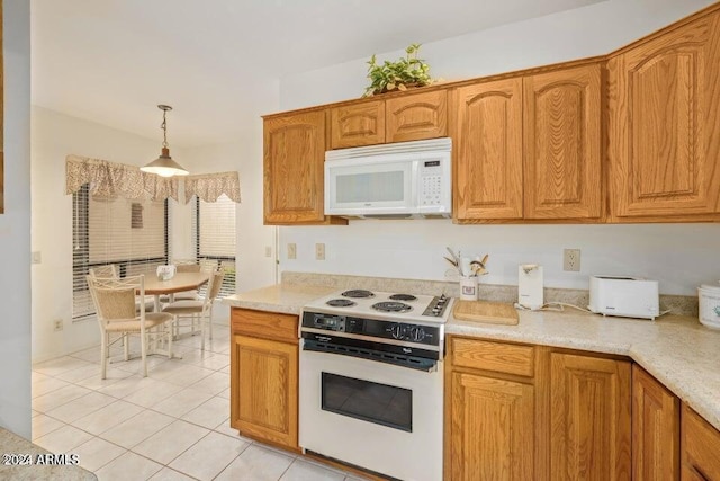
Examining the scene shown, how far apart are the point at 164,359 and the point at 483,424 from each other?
3.25 metres

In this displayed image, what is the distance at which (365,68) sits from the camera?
2.35 m

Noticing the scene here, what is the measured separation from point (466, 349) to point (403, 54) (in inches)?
77.4

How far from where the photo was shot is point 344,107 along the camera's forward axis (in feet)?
6.80

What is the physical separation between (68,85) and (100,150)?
113 cm

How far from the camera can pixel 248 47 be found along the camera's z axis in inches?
87.1

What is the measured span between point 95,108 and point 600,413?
4.59 meters

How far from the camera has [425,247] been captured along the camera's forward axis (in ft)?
7.16

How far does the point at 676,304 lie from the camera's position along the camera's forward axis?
1653 millimetres

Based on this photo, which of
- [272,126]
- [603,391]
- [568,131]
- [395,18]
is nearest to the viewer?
[603,391]

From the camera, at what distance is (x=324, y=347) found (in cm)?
174

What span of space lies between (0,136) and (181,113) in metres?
2.99

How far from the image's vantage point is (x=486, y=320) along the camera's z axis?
1549 millimetres

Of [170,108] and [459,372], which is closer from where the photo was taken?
[459,372]

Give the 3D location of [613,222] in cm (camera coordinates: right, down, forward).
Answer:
(122, -9, 155)

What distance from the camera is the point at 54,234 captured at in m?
3.33

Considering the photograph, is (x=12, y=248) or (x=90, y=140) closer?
(x=12, y=248)

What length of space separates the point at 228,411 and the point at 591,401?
7.59ft

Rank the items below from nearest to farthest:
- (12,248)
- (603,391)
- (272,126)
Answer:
1. (12,248)
2. (603,391)
3. (272,126)

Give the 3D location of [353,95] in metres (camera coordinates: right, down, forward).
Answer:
(-0.05, -1.08, 2.39)

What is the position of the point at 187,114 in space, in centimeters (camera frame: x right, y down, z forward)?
(-184, -134, 343)

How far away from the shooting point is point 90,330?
12.0ft

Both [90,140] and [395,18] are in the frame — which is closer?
[395,18]
